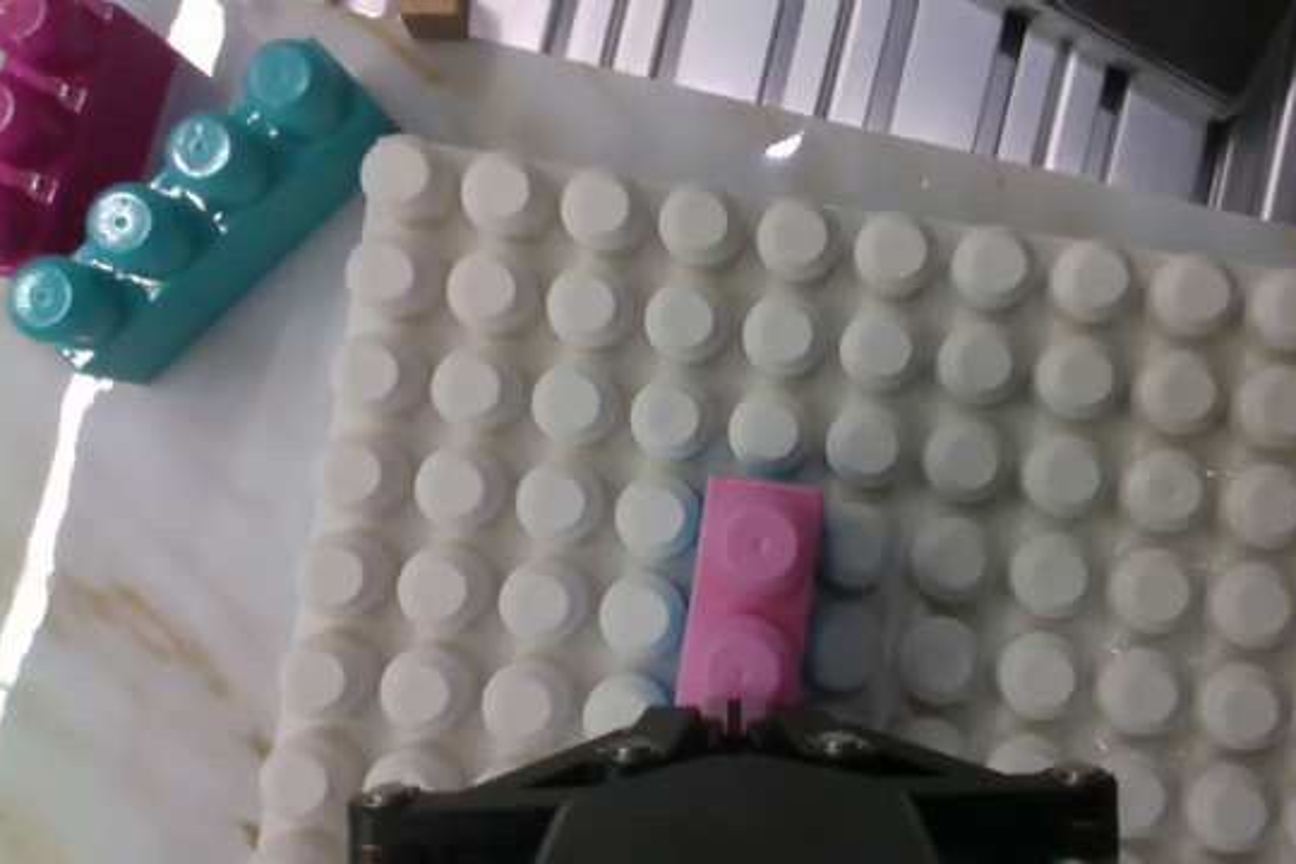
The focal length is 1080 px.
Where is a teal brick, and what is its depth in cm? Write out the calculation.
Location: (188, 236)
Edge pixels: (58, 350), (351, 81)
Size in pixels = √((351 - 58)² + (350 - 81)²) = 398 px
True size ≈ 12.3 cm
Depth = focal length · true size / size in pixels = 1080 · 12.3 / 398 = 33.4 cm
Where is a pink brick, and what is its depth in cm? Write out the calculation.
Location: (759, 531)
Edge pixels: (693, 588), (807, 605)
Size in pixels = √((807 - 693)² + (605 - 588)²) = 115 px
True size ≈ 3.1 cm
Depth = focal length · true size / size in pixels = 1080 · 3.1 / 115 = 29.1 cm
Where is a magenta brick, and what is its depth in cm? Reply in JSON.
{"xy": [70, 99], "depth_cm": 35.1}
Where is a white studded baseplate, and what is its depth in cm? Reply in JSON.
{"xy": [1148, 452], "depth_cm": 35.6}
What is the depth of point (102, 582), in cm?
38.8
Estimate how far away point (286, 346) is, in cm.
39.0
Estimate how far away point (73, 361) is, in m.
0.343
